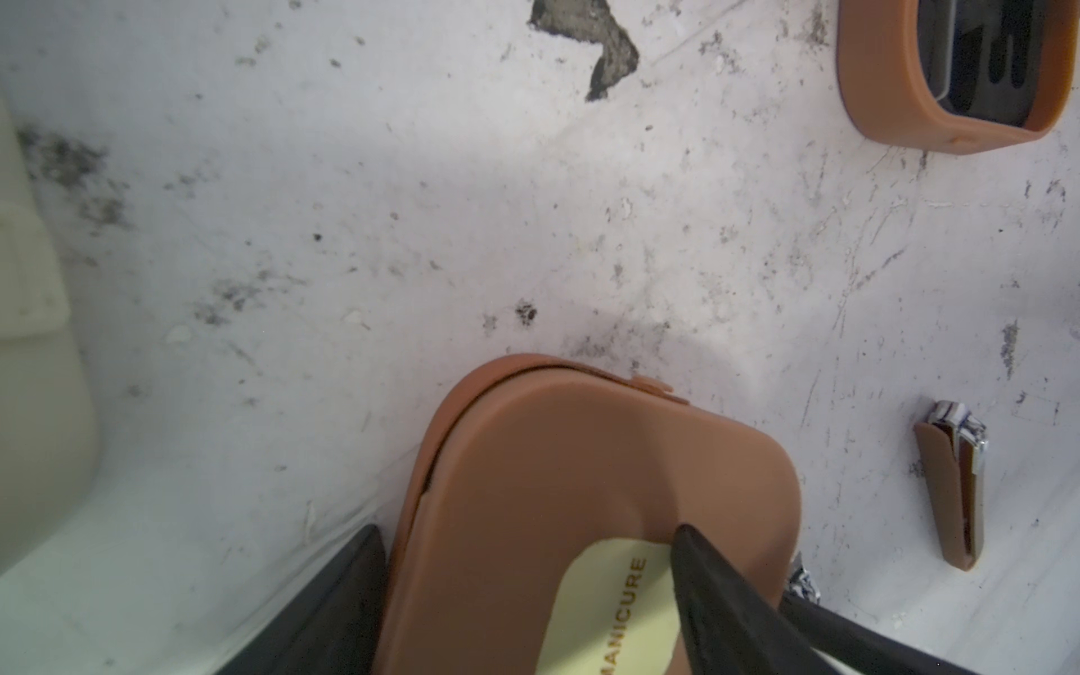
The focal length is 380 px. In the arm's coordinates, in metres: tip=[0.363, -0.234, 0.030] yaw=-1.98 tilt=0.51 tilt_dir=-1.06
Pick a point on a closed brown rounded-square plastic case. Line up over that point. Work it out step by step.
Closed brown rounded-square plastic case: pixel (585, 495)
Where the gripper would land: (532, 547)
Gap right in the image ≈ 0.009 m
Gap up in the image ≈ 0.017 m
Image right, in the arm's axes = (cos(yaw), sin(yaw)) = (cos(-1.98), sin(-1.98)) = (-0.398, -0.917)
Image up, in the arm's axes = (-sin(yaw), cos(yaw)) = (0.917, -0.398)
Move = gap right · image right + gap up · image up = 0.009 · (-0.398, -0.917) + 0.017 · (0.917, -0.398) = (0.012, -0.015) m
Goal = tip + move = (0.363, -0.234) + (0.012, -0.015) = (0.375, -0.249) m
Length of the move = √(0.012² + (-0.015)²) = 0.019 m
Lined up before moving (within 0.02 m)? 0.019 < 0.02, so yes
